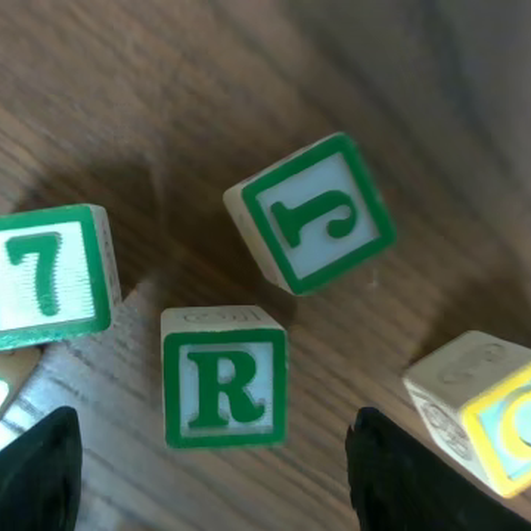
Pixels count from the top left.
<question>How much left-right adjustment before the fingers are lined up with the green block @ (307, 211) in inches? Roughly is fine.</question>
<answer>Right by 1 inch</answer>
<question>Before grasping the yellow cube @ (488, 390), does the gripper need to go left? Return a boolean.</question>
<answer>False</answer>
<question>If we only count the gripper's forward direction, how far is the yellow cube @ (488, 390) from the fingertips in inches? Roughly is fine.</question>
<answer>1 inch</answer>
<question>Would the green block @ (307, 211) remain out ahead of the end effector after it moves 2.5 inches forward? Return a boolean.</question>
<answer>False</answer>
